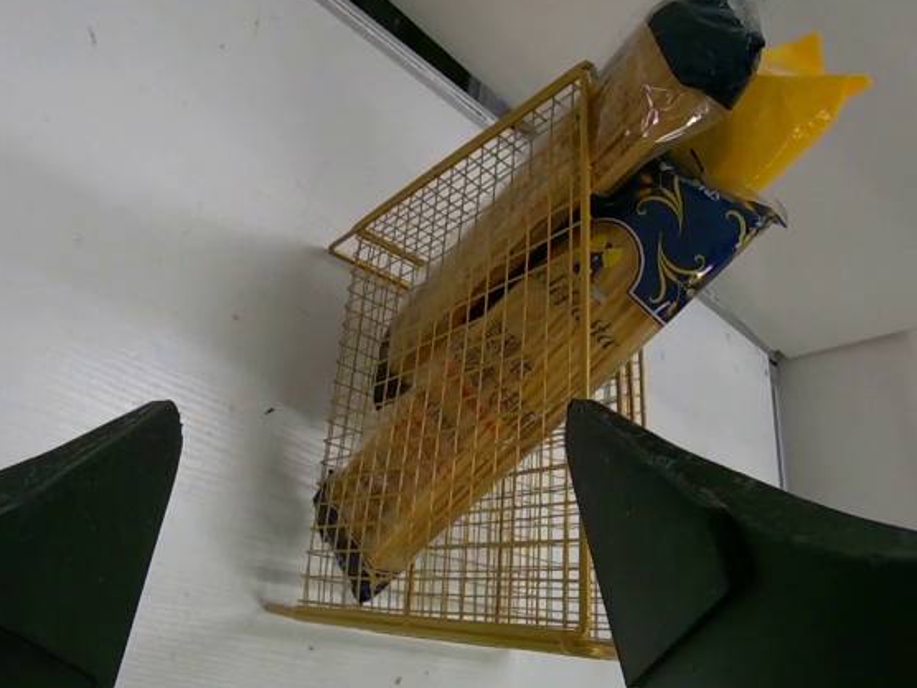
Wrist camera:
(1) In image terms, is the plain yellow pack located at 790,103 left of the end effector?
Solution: No
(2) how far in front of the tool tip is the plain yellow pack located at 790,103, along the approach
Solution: 18.5 centimetres
